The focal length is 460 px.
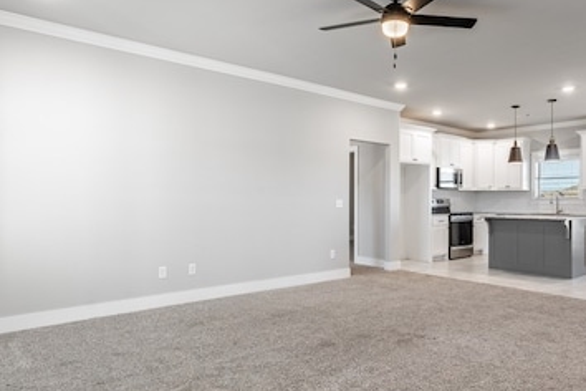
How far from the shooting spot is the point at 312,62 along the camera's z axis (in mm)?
5411

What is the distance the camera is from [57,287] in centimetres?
461

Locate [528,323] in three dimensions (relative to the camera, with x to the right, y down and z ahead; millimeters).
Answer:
(2213, 1201, 3959)

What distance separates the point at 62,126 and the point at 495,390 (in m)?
4.36

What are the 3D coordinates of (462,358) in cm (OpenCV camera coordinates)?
(126, 120, 318)

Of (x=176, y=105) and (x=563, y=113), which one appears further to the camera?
(x=563, y=113)

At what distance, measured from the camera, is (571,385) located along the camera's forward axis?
2615 mm

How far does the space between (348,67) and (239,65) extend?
132cm

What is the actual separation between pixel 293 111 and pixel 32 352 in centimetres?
396

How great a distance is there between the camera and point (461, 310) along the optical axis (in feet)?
14.9

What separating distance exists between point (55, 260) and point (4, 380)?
152cm

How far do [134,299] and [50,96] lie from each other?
212 centimetres

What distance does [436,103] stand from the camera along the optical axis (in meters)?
7.32

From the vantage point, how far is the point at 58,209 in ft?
15.2

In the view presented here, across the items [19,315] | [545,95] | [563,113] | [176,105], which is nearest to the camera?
[19,315]

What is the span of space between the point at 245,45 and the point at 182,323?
287 centimetres

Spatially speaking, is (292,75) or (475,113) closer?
(292,75)

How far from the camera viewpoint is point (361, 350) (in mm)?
3474

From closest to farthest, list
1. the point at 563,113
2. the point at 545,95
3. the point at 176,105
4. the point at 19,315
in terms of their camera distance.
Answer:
the point at 19,315 < the point at 176,105 < the point at 545,95 < the point at 563,113

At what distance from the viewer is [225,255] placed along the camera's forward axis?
221 inches

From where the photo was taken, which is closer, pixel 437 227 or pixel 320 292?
pixel 320 292

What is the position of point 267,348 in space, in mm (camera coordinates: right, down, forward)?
(-175, 1205, 3620)

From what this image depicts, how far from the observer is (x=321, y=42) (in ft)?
15.5
